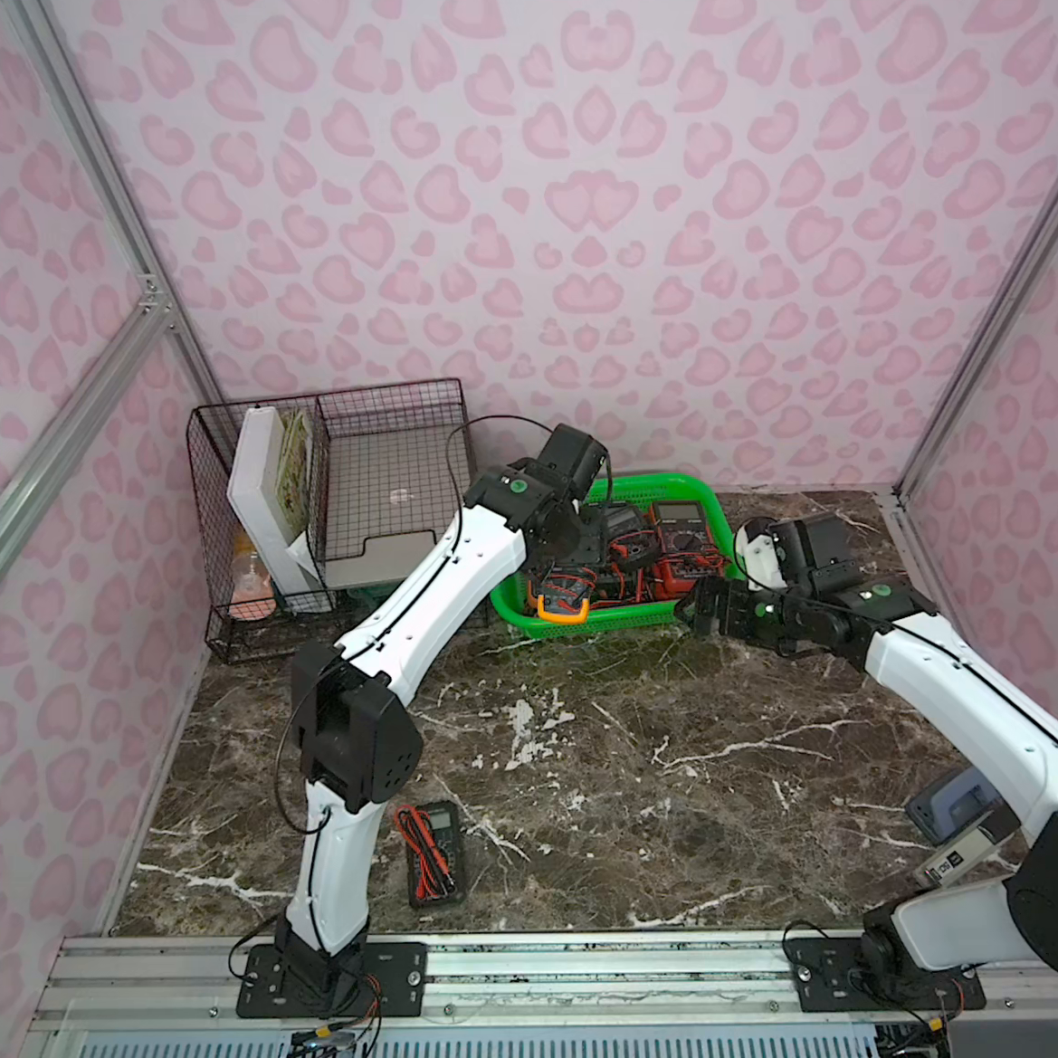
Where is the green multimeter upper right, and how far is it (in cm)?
(633, 543), 97.7 cm
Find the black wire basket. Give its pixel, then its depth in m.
(294, 499), 0.976 m
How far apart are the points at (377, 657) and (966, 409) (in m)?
1.030
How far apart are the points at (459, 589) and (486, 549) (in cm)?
4.5
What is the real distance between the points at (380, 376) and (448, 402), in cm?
11.7
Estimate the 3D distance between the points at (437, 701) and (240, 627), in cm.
33.8
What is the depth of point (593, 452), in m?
0.689
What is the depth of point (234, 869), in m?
0.831
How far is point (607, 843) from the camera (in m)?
0.846
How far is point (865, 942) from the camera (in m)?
0.677
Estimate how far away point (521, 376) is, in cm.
108.8
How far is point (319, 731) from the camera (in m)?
0.541
